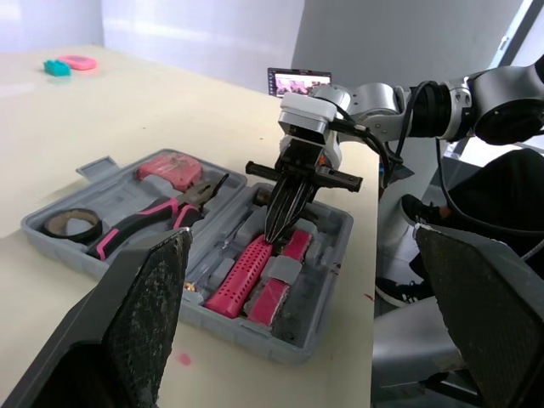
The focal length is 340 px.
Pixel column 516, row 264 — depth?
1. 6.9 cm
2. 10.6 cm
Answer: 1
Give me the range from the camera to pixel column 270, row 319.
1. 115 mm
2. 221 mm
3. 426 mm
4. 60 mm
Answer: 2
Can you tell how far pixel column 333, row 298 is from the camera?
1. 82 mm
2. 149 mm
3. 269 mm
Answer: 3
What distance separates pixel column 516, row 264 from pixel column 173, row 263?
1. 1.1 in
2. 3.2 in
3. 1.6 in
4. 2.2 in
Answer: 2
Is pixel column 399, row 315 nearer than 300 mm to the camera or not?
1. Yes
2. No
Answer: 2
